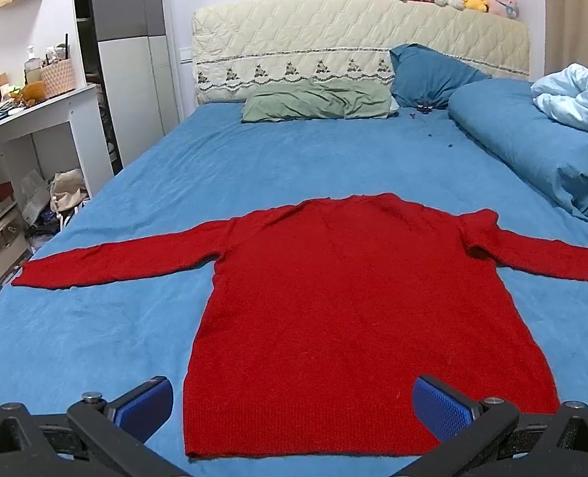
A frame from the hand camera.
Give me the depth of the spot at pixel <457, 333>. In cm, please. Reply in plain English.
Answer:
Its depth is about 41.5 cm.
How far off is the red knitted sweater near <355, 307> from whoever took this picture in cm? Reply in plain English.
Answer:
That's 46.8 cm.
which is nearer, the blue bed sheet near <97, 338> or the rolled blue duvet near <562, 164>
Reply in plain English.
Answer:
The blue bed sheet is closer to the camera.
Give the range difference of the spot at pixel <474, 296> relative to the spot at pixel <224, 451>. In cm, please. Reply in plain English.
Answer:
By about 16.9 cm.
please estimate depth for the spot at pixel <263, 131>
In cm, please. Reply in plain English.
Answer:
130.7 cm or so.
